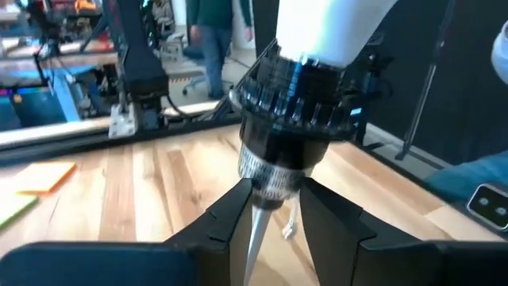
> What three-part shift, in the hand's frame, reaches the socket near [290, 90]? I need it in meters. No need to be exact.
0.00 metres right, 0.04 metres up, 0.00 metres back
